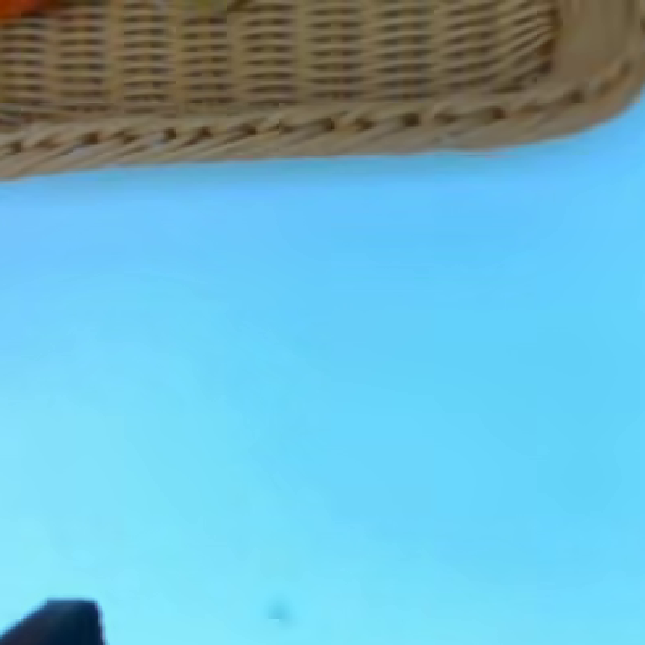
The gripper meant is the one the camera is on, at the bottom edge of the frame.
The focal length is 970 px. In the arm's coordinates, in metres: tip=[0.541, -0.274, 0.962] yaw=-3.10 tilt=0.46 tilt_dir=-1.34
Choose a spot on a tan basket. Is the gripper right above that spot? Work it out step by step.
Tan basket: pixel (91, 84)
Where the gripper would land: (503, 515)
Offset right in the picture ~ -0.149 m
Offset up in the picture ~ 0.158 m
Picture right, in the arm's axes = (cos(yaw), sin(yaw)) = (cos(-3.10), sin(-3.10)) = (-0.999, -0.042)
Picture up, in the arm's axes = (-sin(yaw), cos(yaw)) = (0.042, -0.999)
Move = offset right * picture right + offset up * picture up = -0.149 * (-0.999, -0.042) + 0.158 * (0.042, -0.999) = (0.155, -0.152) m
Goal = tip + move = (0.541, -0.274) + (0.155, -0.152) = (0.696, -0.426) m
Distance to move = sqrt(0.155**2 + (-0.152)**2) = 0.217 m
Lined up (within 0.02 m)? 0.217 >= 0.02, so no
